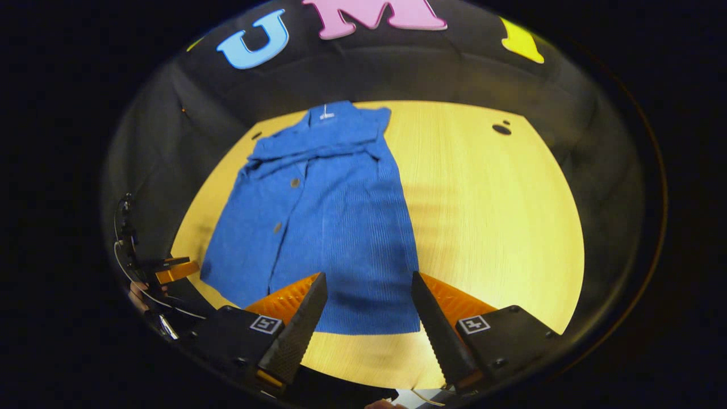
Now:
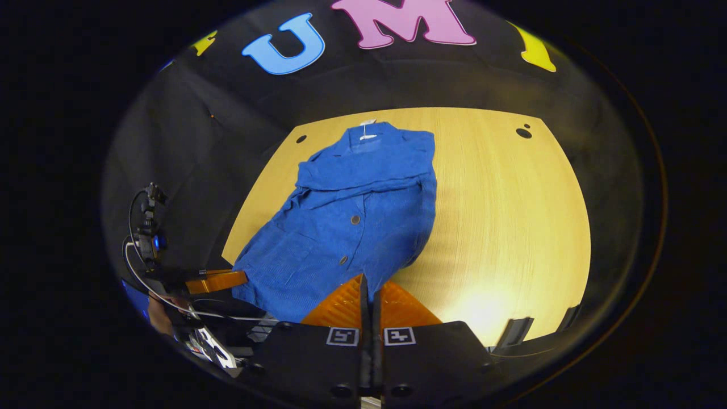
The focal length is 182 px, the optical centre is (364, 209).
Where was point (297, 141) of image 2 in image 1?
[253, 137]
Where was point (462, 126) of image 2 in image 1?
[426, 119]
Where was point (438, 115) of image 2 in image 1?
[402, 108]
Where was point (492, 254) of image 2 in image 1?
[453, 277]
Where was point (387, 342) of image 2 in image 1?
on the gripper
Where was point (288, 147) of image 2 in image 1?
[244, 144]
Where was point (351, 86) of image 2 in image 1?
[311, 78]
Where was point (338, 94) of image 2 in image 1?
[297, 87]
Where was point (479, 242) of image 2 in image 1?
[432, 260]
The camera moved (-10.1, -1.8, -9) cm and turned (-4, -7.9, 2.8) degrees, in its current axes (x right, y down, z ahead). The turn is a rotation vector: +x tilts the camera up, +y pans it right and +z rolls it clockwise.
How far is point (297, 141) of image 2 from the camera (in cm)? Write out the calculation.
Match in image 1: (253, 137)
Lens distortion: too large to triangulate
Estimated depth ~ 74.1 cm
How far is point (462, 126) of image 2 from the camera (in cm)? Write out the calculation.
Match in image 1: (426, 119)
Lens distortion: too large to triangulate
Estimated depth ~ 47.5 cm
